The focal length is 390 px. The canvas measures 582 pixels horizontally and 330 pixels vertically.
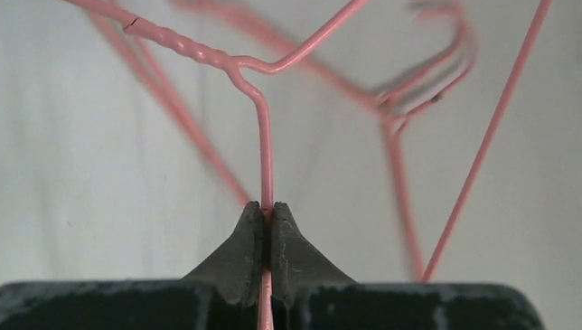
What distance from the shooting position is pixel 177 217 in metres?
0.232

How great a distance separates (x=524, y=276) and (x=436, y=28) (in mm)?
222

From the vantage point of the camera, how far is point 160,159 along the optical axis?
0.748ft

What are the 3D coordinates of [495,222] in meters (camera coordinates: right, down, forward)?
(0.168, 0.048, 0.326)

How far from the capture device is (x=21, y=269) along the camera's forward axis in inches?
7.90

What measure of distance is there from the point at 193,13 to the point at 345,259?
0.191m

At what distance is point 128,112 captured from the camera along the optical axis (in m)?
0.221

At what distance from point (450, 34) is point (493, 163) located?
11.0 cm

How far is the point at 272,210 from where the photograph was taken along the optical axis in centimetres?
13.4

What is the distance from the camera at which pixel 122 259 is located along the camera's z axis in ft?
0.721

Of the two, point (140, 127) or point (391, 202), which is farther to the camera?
point (391, 202)

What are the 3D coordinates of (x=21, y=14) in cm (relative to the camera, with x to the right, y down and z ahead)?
(-14.6, -8.2, 20.1)

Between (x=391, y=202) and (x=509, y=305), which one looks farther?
(x=391, y=202)

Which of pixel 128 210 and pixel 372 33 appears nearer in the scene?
pixel 128 210

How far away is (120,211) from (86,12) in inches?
4.52

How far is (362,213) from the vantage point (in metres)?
0.279

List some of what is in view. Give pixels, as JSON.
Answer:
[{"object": "pink wire hanger", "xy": [265, 155]}]

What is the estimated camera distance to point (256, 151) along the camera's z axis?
0.250 metres
